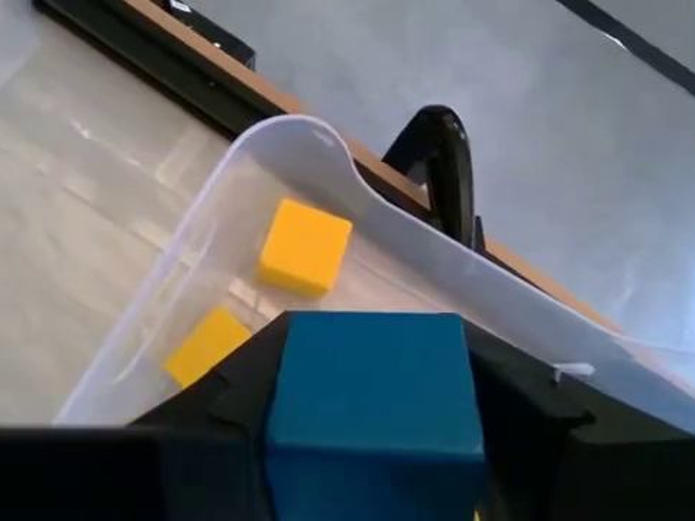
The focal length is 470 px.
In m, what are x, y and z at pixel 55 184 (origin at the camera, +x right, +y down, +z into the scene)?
(-0.128, -0.033, 0.198)

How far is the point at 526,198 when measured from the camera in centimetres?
122.6

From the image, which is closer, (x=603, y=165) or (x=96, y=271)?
(x=96, y=271)

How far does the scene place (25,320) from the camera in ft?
0.608

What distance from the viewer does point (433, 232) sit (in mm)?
175

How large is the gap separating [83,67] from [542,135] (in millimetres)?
1262

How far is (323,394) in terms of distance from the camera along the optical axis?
0.073m

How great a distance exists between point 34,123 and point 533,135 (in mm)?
1267

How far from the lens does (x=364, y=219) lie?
0.205 m

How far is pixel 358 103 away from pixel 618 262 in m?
0.787

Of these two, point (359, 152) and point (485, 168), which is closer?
point (359, 152)

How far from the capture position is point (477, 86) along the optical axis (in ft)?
4.137

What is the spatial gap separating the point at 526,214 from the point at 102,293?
46.15 inches

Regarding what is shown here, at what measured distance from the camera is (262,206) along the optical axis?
8.52 inches

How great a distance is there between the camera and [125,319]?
192mm

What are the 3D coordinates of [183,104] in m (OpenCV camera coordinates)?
(-0.078, -0.073, 0.218)

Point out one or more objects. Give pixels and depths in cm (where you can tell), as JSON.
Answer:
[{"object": "blue block", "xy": [368, 379], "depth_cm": 7.5}, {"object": "clear bin", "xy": [336, 145]}]

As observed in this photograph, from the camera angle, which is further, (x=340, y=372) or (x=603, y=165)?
(x=603, y=165)
